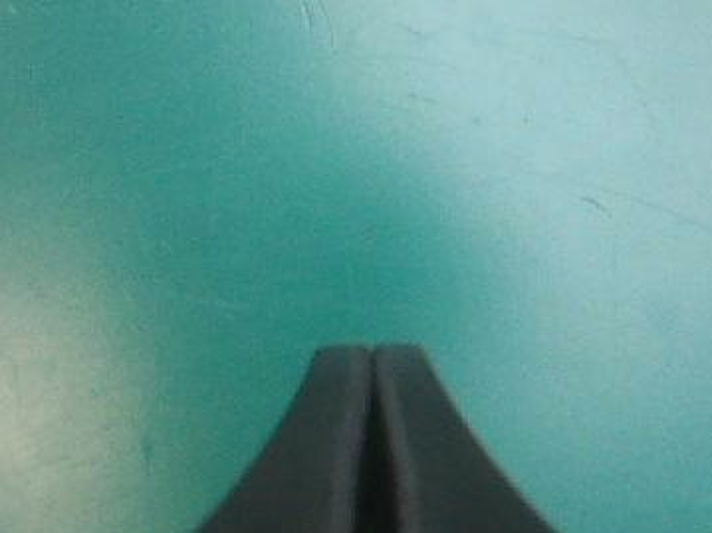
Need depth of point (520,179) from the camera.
0.290 m.
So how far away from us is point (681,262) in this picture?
0.289 m.
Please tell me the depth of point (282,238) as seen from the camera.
0.297 m.
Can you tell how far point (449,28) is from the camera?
0.286 m.
